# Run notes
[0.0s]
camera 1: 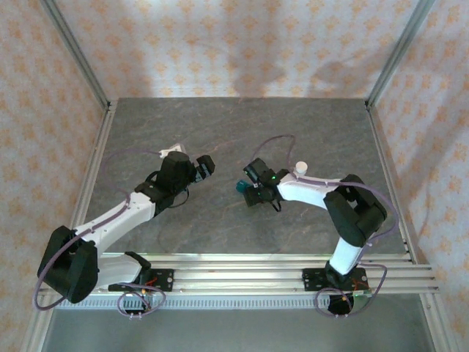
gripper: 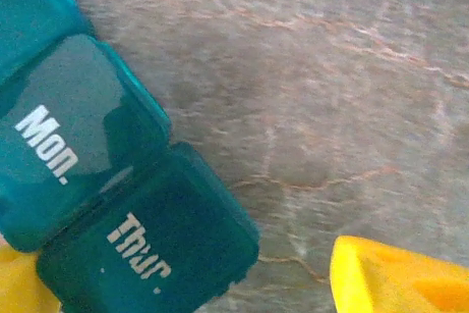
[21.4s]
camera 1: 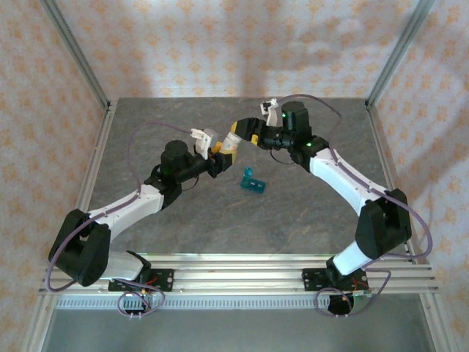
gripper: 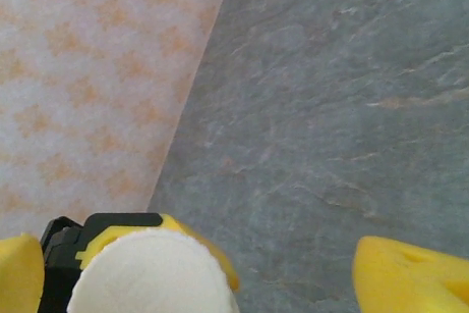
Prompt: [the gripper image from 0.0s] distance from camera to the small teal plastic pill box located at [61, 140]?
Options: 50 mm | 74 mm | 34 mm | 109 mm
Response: 74 mm

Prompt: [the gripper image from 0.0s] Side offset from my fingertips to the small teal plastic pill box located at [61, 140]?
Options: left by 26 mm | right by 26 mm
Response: left by 26 mm

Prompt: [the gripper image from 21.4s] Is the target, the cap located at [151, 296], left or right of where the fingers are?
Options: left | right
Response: left

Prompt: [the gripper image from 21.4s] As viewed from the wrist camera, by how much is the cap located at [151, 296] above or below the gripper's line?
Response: down by 12 mm

